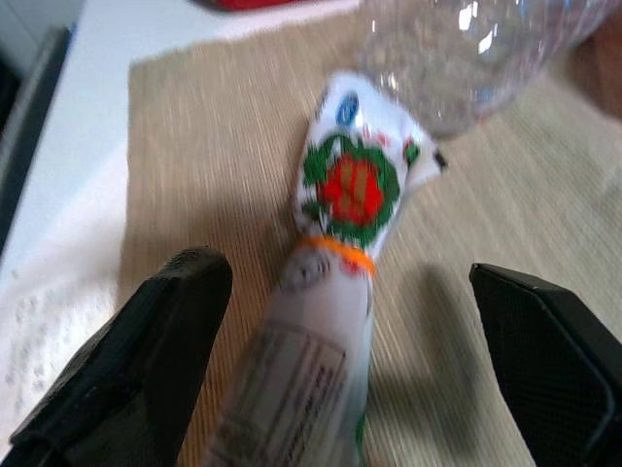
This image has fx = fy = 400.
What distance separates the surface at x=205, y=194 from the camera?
Around 15.6 cm.

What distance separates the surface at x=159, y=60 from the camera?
Around 22.0 cm.

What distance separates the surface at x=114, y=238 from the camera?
Around 15.2 cm.

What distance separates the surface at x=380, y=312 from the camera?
Around 12.5 cm.

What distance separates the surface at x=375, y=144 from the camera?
Around 13.0 cm.

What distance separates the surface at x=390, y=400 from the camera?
Around 11.0 cm.

